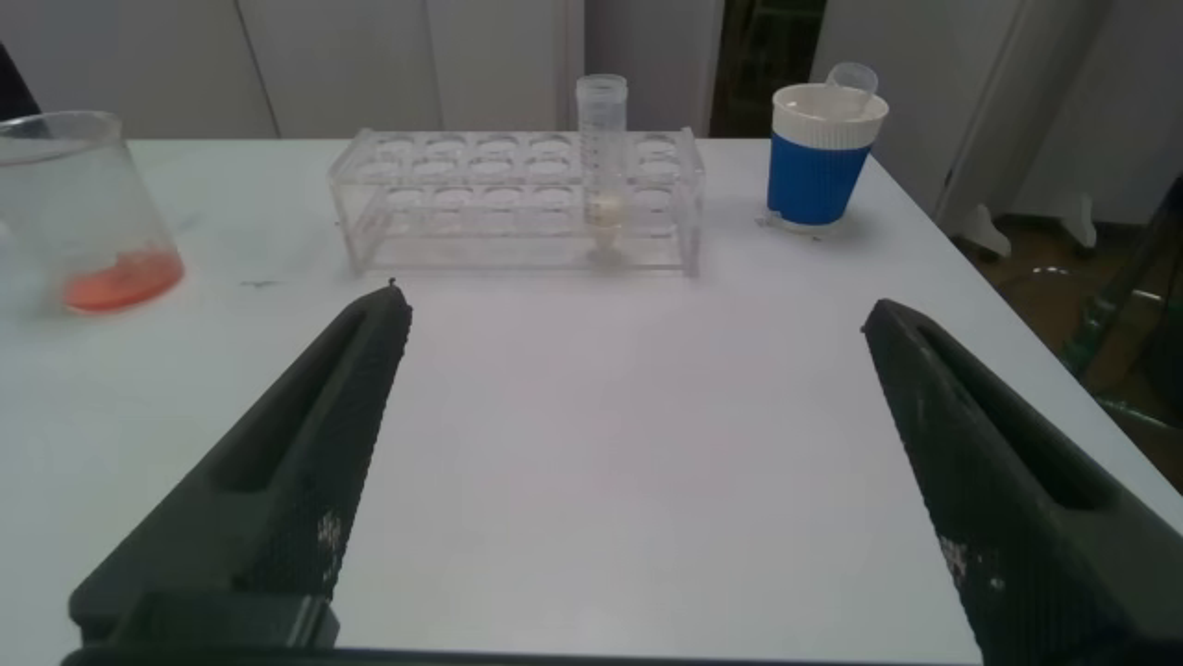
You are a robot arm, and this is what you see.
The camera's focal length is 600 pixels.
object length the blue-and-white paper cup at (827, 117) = 0.101 m.
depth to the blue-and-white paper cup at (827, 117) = 0.433 m.
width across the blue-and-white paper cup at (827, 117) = 0.063 m.
